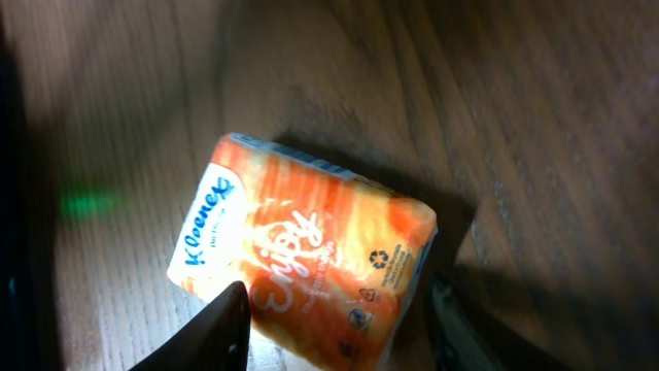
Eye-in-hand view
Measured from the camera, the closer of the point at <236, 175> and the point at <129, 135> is the point at <236, 175>.
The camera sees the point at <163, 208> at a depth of 14.9 centimetres.
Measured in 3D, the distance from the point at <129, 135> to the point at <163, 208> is 4.3 centimetres.
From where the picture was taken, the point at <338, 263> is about 9.1 centimetres away.
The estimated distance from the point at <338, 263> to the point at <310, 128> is 5.6 centimetres.
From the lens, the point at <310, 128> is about 12.6 centimetres away.
